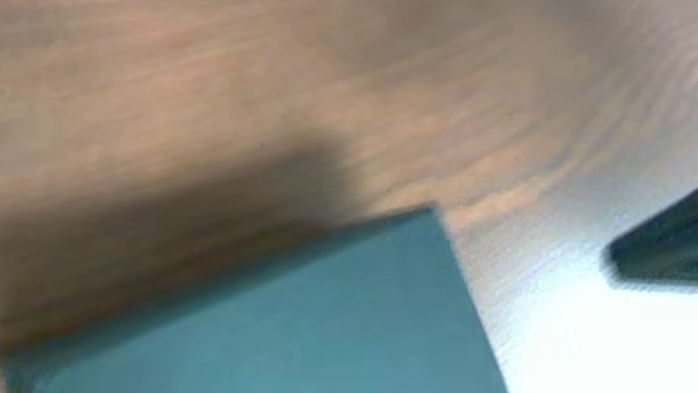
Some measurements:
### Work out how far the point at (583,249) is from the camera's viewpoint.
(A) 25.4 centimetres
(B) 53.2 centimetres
(B)

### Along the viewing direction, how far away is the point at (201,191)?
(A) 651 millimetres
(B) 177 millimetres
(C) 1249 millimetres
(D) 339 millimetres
(D)

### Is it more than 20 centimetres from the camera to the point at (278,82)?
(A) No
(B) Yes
(B)

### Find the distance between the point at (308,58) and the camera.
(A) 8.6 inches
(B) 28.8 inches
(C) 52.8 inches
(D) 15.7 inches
(D)

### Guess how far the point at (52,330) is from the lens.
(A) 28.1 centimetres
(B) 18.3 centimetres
(A)

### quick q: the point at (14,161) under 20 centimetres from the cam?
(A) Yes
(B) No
(B)

